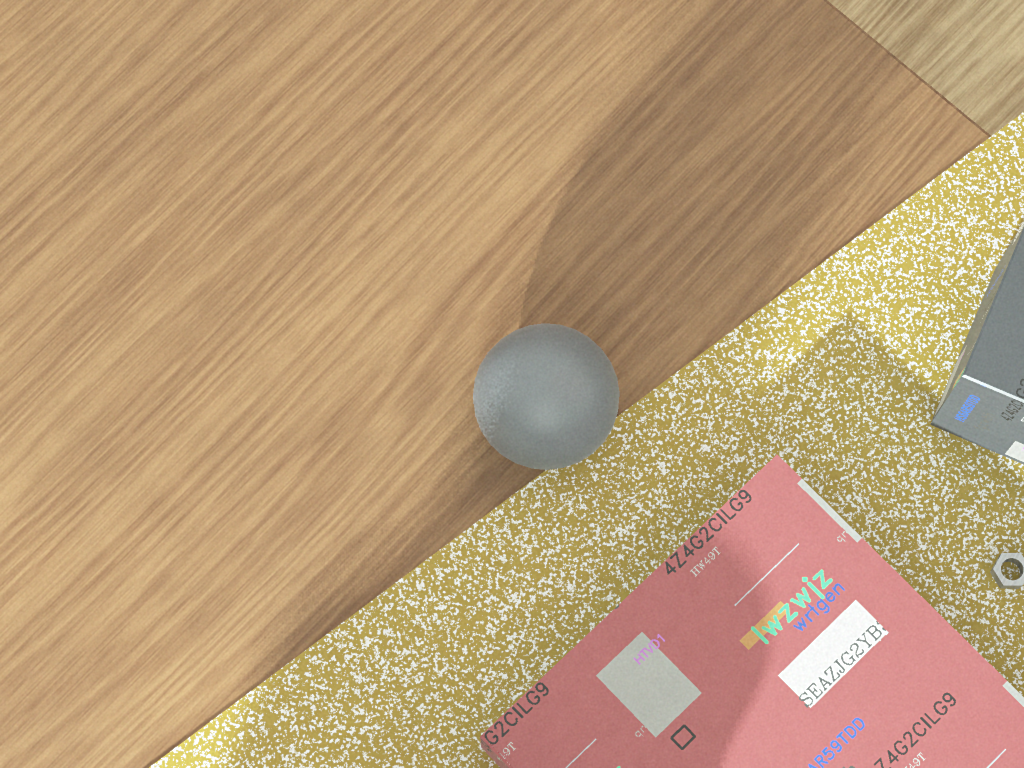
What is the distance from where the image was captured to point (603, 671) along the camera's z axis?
0.863 meters

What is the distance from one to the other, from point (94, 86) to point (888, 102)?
1.087ft

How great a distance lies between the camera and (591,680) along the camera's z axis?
86.2 centimetres

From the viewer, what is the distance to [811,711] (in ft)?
2.816

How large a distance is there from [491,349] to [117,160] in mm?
186

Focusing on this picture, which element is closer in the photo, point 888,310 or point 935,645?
point 935,645

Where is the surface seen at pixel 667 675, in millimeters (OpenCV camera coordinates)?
(58, 109, 862)

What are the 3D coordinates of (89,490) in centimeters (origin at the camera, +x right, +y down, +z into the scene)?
(-16.8, 4.2, 91.6)

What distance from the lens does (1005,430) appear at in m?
0.889

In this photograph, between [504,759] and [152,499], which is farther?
[152,499]

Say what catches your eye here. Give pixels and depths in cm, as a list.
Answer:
- nut [999,575]: 89.7 cm

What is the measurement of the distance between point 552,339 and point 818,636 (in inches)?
5.90

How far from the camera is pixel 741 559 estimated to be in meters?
0.875

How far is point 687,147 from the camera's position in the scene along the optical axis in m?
0.957

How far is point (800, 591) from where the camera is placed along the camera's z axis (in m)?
0.871

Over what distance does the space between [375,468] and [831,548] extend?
7.20 inches

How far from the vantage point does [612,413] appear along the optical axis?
2.901 feet

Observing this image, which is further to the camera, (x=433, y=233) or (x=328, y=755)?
(x=433, y=233)
